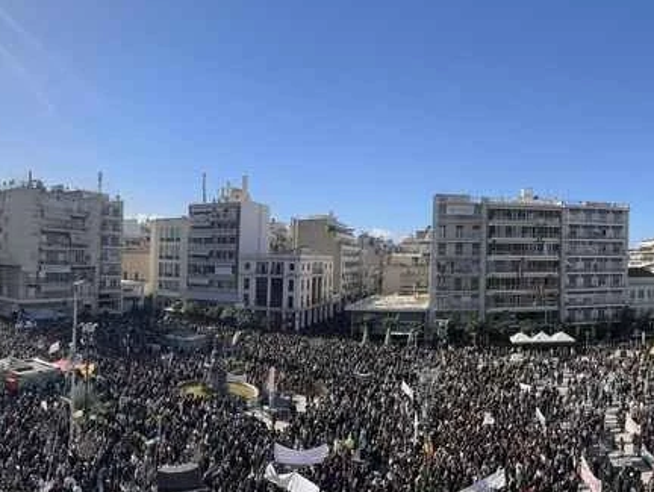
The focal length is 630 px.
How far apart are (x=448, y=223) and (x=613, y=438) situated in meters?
35.9

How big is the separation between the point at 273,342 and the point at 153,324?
563 inches

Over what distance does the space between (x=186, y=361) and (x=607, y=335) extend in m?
38.5

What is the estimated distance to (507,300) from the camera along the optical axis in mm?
56532

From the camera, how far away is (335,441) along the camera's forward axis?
21.9 metres

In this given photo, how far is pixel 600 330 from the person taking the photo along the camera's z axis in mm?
56310

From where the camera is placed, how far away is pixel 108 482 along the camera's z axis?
18.6 meters

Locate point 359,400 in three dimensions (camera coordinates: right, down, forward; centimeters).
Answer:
(153, 645, 2663)

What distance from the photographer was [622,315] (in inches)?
2290

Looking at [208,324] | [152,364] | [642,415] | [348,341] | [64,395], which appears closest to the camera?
[642,415]

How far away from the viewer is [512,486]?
16484 mm

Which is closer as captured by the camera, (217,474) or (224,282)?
(217,474)

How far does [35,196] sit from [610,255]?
55.1 m

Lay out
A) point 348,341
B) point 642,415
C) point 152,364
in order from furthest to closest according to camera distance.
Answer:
point 348,341 > point 152,364 > point 642,415

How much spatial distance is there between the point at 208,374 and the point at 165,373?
6.46ft

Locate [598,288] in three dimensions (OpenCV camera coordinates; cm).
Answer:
(2730, 439, 5948)

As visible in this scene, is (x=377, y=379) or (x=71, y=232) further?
(x=71, y=232)

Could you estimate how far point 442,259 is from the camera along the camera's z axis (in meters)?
56.6

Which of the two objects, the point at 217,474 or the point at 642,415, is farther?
the point at 642,415

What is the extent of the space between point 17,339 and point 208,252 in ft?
94.4

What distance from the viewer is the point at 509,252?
5707cm

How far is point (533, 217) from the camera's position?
2259 inches

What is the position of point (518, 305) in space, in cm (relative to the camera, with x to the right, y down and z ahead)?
(1790, 560, 5656)
